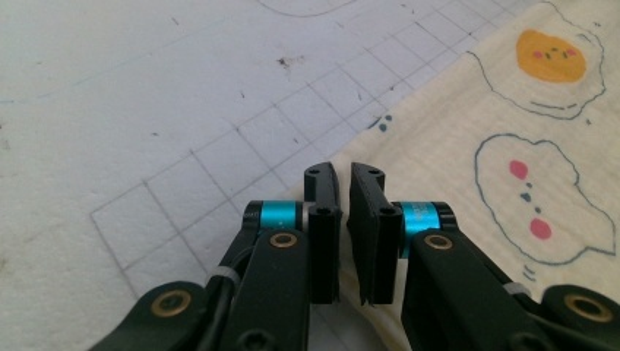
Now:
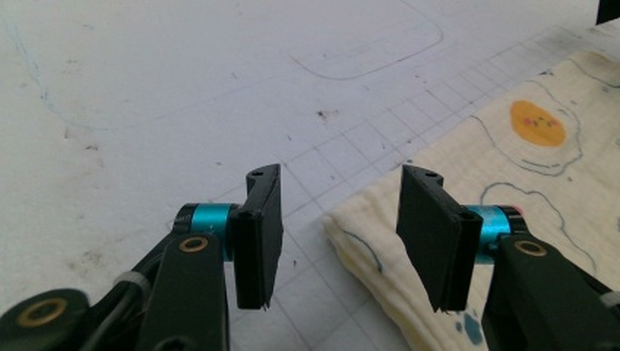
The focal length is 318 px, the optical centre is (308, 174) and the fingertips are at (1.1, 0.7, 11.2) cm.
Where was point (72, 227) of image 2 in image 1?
out of view
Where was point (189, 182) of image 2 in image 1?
[118, 160]
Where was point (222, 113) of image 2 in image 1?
[160, 70]
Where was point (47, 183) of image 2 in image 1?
out of view
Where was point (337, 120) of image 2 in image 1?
[302, 68]
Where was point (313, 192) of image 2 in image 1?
[271, 160]
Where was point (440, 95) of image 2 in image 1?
[432, 27]
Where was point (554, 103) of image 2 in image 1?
[573, 27]
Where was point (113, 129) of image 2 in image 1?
[21, 100]
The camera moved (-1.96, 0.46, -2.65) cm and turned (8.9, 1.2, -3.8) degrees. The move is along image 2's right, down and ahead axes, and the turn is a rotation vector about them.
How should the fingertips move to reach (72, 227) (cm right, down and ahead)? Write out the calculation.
Same point in image 1: out of view, so can't triangulate
Estimated depth ≈ 12.0 cm
Right of the camera = (x - centre x) · depth / focal length = (72 - 308) · 12.0 / 318 = -8.9 cm
Down from the camera = (y - centre y) · depth / focal length = (227 - 174) · 12.0 / 318 = 2.0 cm
Offset = (right, down, depth) - fingertips = (-8.9, 2.0, 12.0) - (1.1, 0.7, 11.2) = (-10.0, 1.3, 0.8) cm
If I closed now, would that point be between the fingertips? no
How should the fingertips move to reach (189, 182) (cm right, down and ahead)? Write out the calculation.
Same point in image 1: (118, 160)
Lens distortion: small
Without the rotation = (118, 160) rotated by (-8.9, -1.2, 3.8) degrees = (108, 197)
Parallax in x = 108 - 189 = -81 px
Pixels from centre = 108 - 308 = -200 px
Depth = (focal length · move right - pixels from centre · move ahead) / parallax = (318 · (-1.96) - (-200) · (-2.65)) / (-81) = (-623.28 - 530) / (-81) = -1153.28 / (-81) = 14.2 cm
Right of the camera = (x - centre x) · depth / focal length = (189 - 308) · 14.2 / 318 = -5.3 cm
Down from the camera = (y - centre y) · depth / focal length = (182 - 174) · 14.2 / 318 = 0.4 cm
Offset = (right, down, depth) - fingertips = (-5.3, 0.4, 14.2) - (1.1, 0.7, 11.2) = (-6.4, -0.3, 3.0) cm
If I closed now, would that point be between the fingertips? no
